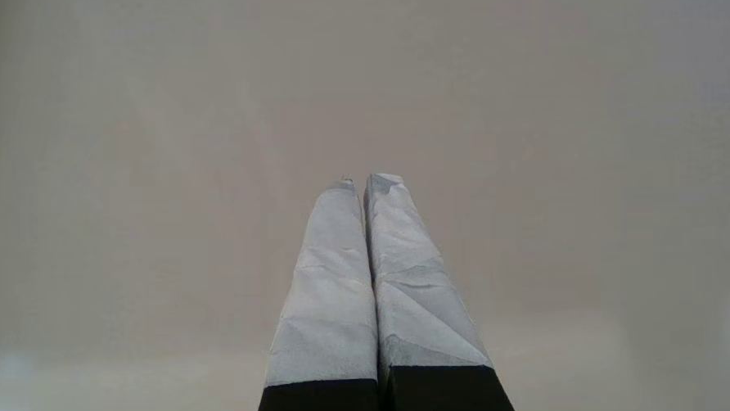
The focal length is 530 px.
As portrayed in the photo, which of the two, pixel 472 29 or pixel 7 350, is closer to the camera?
pixel 7 350

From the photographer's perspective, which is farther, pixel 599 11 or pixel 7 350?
pixel 599 11

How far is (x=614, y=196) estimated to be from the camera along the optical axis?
0.223 meters

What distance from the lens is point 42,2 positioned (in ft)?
0.858

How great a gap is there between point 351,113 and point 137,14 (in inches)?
4.81

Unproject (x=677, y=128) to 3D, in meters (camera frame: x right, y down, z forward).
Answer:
(0.129, -0.032, 0.235)

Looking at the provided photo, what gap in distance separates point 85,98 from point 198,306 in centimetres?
11.7

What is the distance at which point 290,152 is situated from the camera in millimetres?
227

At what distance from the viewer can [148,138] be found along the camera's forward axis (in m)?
0.230

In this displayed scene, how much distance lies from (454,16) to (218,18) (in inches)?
4.44

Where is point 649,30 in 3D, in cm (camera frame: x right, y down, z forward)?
(12.7, -7.8, 25.4)

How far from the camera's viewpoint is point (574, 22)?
0.256m

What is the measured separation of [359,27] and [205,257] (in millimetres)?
130

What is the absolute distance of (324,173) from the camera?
22.5 centimetres

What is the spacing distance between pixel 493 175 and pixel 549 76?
5.7cm

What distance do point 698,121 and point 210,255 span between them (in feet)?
0.689

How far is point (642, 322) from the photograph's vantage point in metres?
0.200

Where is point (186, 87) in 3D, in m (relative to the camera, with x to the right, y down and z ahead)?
(-0.083, -0.055, 0.241)

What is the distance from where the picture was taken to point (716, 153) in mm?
230

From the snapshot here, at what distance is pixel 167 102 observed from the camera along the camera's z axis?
237 mm
